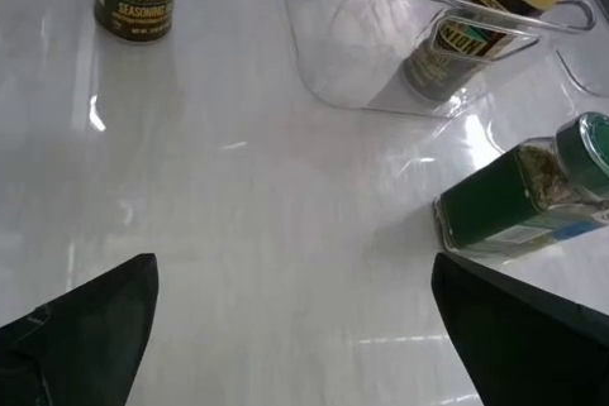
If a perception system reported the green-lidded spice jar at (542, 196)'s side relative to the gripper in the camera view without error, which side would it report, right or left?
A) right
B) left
A)
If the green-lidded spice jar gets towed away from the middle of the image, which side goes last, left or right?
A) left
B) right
A)
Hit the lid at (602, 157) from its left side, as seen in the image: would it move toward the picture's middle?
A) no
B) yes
A)
